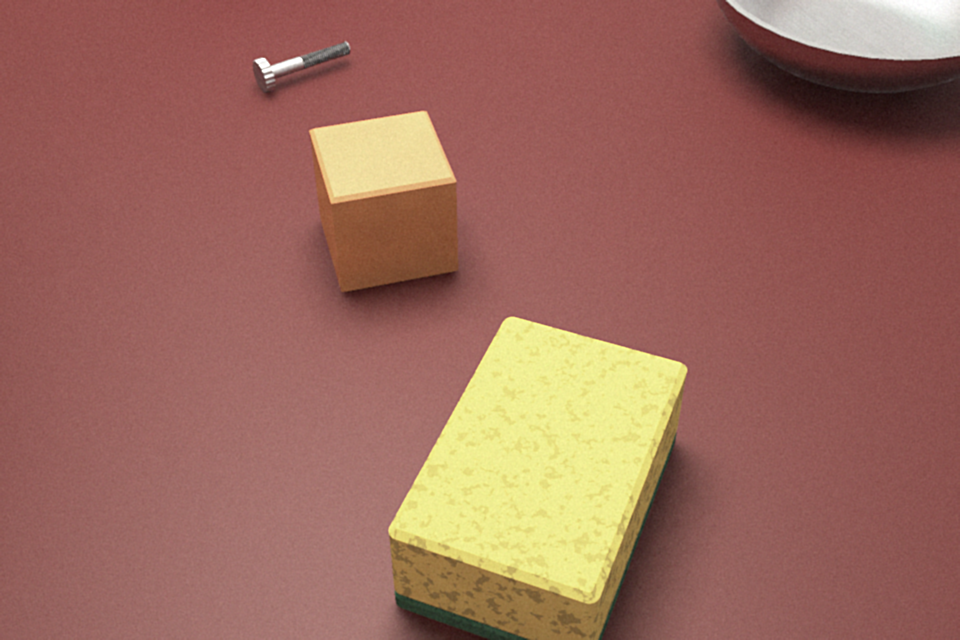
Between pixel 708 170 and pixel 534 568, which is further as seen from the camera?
pixel 708 170

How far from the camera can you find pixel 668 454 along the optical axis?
0.38 meters

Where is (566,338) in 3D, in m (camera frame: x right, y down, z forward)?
(0.026, 0.006, 0.373)

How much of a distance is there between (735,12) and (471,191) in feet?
0.45

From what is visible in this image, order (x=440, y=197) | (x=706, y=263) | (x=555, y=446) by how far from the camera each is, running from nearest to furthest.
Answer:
(x=555, y=446) → (x=440, y=197) → (x=706, y=263)

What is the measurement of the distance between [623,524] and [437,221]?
0.480 ft

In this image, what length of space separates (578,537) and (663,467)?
65mm

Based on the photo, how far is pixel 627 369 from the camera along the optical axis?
36.3 cm

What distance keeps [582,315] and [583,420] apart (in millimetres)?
88

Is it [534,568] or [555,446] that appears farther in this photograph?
[555,446]

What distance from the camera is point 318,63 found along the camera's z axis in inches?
21.19

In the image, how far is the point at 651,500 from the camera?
367mm

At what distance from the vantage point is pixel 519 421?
349 mm

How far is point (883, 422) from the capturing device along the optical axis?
395 millimetres

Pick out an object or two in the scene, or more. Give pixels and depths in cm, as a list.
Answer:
- sponge (538, 487): 33.2 cm

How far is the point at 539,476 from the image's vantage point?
1.098 feet

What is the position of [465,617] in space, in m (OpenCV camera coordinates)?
(-0.004, 0.082, 0.338)

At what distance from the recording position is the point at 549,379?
1.183 feet
